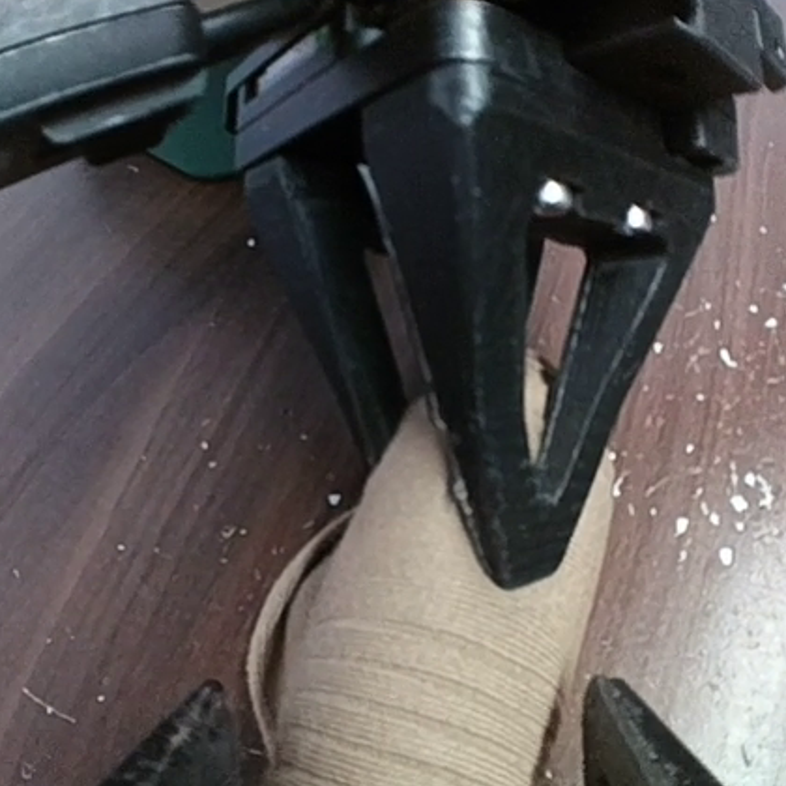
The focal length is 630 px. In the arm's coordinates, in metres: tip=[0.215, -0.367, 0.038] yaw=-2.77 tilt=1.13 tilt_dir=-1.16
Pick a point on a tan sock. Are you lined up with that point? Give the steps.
Tan sock: at (412, 682)
Where the gripper would land, going straight down: (408, 712)
Offset right in the picture ~ 0.002 m
Offset up in the picture ~ 0.002 m
Picture right, in the arm's axes = (cos(yaw), sin(yaw)) = (cos(-2.77), sin(-2.77)) = (-0.932, -0.363)
Picture up, in the arm's axes = (-sin(yaw), cos(yaw)) = (0.363, -0.932)
Move = offset right * picture right + offset up * picture up = 0.002 * (-0.932, -0.363) + 0.002 * (0.363, -0.932) = (-0.001, -0.003) m
New position = tip + move = (0.215, -0.367) + (-0.001, -0.003) = (0.214, -0.370) m
Distance to move = sqrt((-0.001)**2 + (-0.003)**2) = 0.003 m
Lined up (within 0.02 m)? 0.003 < 0.02, so yes
